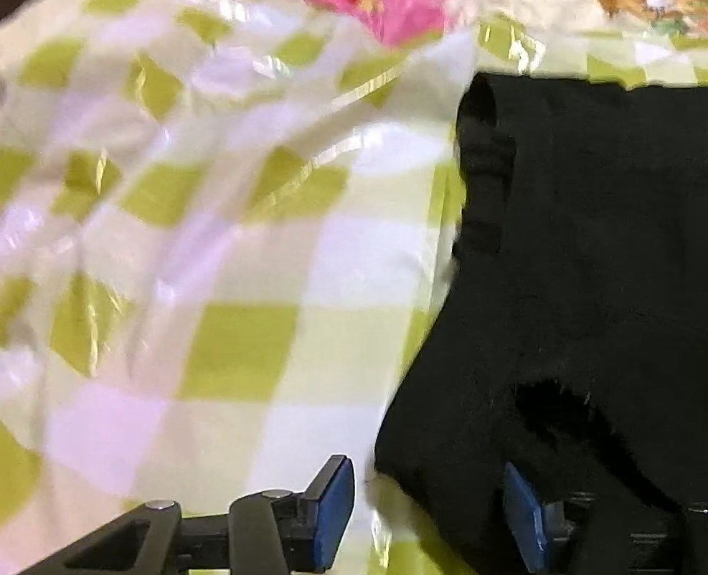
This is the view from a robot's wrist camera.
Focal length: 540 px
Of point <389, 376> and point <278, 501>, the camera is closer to point <278, 501>.
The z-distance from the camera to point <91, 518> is 19.8 cm.
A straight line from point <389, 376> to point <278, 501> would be 13.0 cm long.
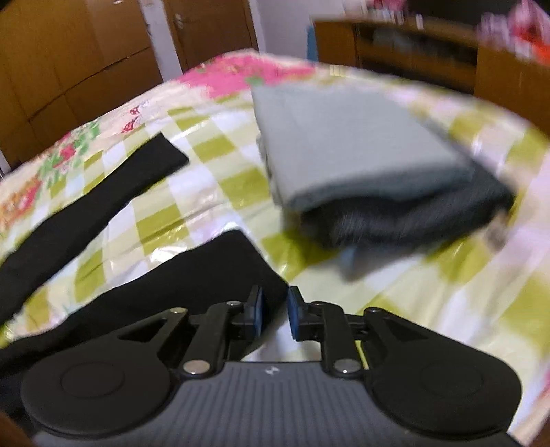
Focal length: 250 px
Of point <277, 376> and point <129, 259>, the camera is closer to point <277, 376>.
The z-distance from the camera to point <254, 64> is 78.4 cm.
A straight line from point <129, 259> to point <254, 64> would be 83.1 cm long.
